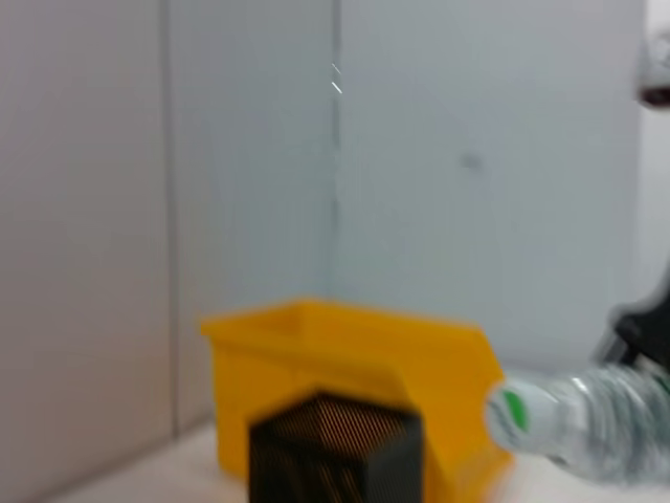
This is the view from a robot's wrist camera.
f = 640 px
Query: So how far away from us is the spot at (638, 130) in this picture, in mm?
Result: 771
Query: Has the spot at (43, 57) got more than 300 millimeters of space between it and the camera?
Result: Yes
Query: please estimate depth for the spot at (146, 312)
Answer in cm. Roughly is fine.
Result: 54
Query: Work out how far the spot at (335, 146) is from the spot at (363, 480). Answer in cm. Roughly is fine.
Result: 61
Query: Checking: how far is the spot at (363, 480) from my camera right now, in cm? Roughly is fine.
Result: 30
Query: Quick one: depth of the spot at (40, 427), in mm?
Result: 455
